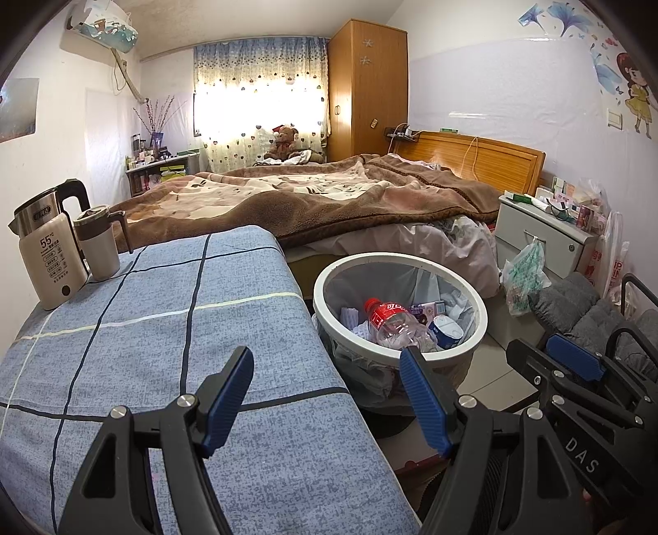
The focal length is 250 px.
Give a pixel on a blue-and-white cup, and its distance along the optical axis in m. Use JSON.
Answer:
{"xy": [446, 331], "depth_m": 0.292}

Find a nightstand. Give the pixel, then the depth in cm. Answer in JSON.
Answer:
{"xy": [539, 234], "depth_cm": 61.7}

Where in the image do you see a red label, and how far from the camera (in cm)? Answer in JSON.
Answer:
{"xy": [389, 319], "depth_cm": 31.5}

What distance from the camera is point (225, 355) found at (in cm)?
23.3

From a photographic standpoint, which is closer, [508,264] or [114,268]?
[114,268]

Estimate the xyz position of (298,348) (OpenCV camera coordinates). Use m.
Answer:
(-0.027, 0.065, 0.247)

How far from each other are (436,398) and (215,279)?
34.9 cm

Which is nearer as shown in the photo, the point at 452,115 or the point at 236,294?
the point at 236,294

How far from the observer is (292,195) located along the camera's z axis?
0.728m

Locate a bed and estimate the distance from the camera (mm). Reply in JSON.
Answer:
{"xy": [309, 197], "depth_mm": 792}

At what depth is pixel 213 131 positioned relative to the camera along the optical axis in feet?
7.152

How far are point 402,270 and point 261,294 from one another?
0.792 ft

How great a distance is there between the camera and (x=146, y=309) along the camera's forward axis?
285 millimetres

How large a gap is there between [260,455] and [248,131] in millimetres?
2885

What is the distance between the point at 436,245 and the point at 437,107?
154.6cm

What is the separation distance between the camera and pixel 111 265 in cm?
36.7

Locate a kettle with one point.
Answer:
(45,246)

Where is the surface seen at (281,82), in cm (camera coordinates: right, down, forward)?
(-46.8, -216.2, 207.1)

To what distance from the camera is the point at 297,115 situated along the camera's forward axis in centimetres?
230.6

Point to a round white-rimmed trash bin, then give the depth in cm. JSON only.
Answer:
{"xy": [324, 307], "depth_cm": 29.6}

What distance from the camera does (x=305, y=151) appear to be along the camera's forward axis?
2.358 meters

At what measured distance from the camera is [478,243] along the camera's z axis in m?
0.778

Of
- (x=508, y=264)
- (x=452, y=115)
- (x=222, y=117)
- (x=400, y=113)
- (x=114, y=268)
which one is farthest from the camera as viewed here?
(x=222, y=117)
